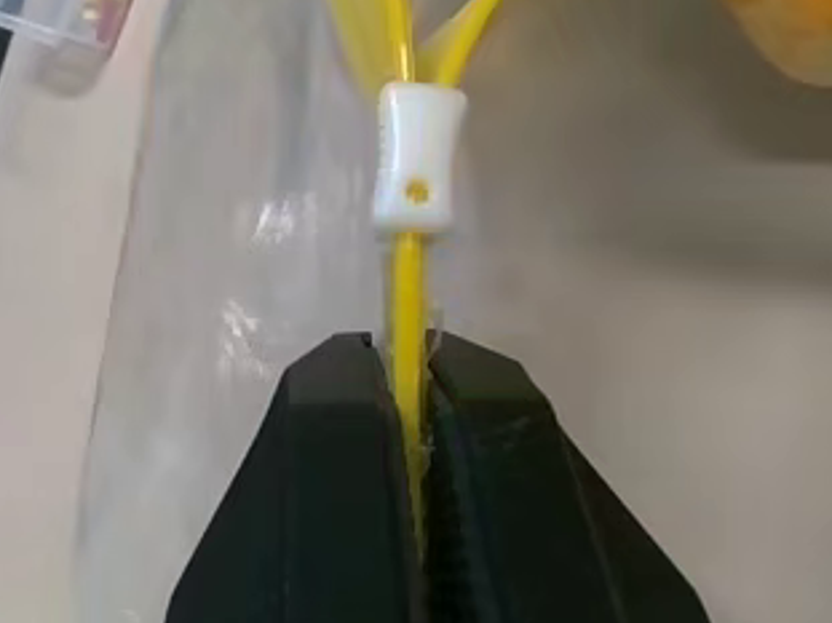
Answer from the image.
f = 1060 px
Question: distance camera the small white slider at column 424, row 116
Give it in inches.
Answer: The small white slider at column 424, row 116 sits about 3.6in away.

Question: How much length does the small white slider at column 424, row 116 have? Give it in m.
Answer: It comes to about 0.013m.

